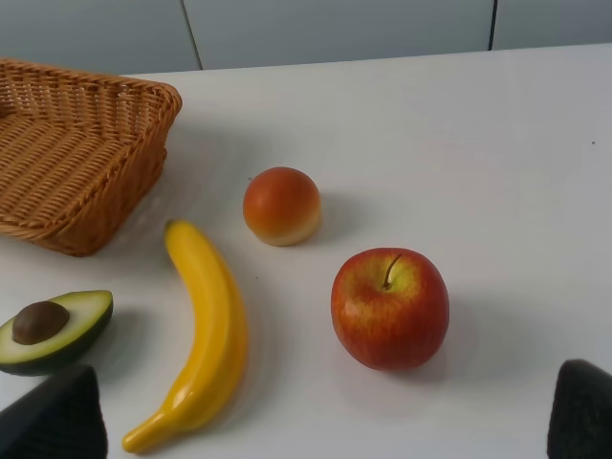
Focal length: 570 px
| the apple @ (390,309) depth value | 350 mm. |
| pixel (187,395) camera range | 372 mm. |
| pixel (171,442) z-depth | 383 mm. |
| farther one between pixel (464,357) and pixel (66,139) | Pixel (66,139). |
